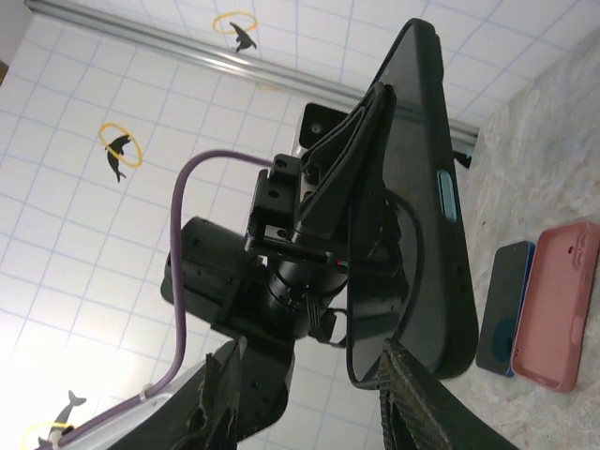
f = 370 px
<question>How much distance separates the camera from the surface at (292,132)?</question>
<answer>approx. 750 mm</answer>
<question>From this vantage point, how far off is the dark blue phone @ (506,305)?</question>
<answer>approx. 402 mm</answer>
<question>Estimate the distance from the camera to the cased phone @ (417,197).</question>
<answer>approx. 123 mm</answer>
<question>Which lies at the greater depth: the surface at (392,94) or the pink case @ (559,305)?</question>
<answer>the pink case @ (559,305)</answer>
